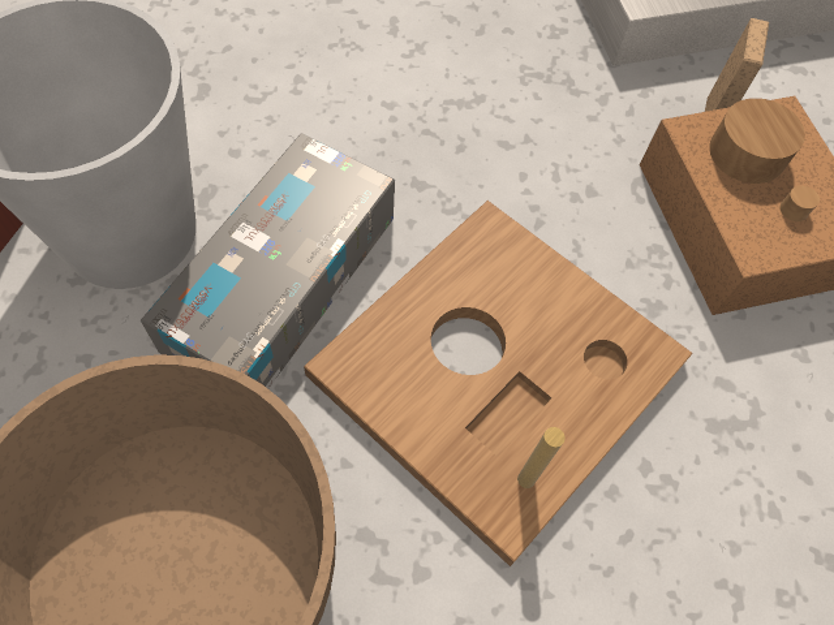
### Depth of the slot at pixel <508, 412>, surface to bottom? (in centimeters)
0.5

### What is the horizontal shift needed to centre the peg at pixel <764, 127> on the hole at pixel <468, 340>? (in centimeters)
15.2

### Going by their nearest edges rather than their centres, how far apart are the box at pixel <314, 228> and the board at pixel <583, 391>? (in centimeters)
1.0

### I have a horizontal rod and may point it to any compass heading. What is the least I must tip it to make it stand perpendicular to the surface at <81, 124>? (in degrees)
8

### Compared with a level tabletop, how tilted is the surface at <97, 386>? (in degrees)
89

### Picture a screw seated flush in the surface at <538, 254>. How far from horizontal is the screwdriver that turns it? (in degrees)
90

